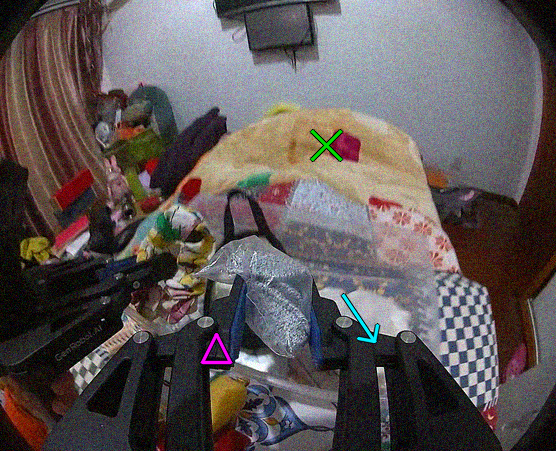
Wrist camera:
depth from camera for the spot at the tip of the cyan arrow approx. 6.9 cm
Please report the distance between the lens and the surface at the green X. approx. 54.9 cm
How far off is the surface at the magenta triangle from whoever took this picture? approx. 6.8 cm
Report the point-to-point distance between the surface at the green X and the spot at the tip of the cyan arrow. approx. 56.7 cm
